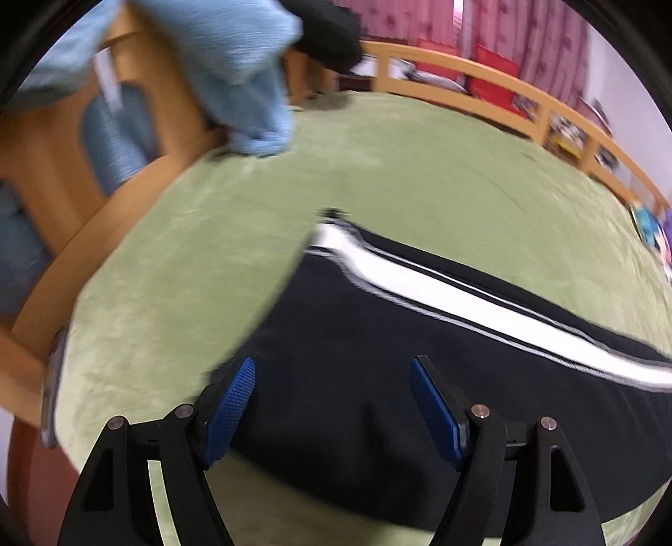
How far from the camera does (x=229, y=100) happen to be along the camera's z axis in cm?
33.1

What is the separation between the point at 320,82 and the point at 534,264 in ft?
3.133

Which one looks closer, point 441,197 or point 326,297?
point 326,297

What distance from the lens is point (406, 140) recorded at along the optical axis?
20.34 inches

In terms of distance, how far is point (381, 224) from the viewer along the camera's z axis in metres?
0.317

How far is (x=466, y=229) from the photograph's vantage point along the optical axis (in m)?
0.320

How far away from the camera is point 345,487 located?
0.421ft

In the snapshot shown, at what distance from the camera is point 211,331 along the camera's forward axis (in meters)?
0.215

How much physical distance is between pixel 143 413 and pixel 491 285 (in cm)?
34.8

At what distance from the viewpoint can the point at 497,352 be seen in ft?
0.622

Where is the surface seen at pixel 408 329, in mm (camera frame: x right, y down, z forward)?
(61, 30, 201)

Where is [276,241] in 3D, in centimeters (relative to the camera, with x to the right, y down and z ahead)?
(-6.4, -5.9, 29.0)

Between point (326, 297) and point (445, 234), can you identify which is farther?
point (445, 234)

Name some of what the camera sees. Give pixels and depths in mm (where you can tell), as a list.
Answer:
- blue towel (248,84): 326 mm
- hem (273,307)
- pants (378,378): 173 mm

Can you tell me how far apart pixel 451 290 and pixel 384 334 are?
0.084m

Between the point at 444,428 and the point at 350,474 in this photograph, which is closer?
the point at 444,428

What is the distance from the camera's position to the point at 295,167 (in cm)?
40.9

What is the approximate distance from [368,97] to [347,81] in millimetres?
788
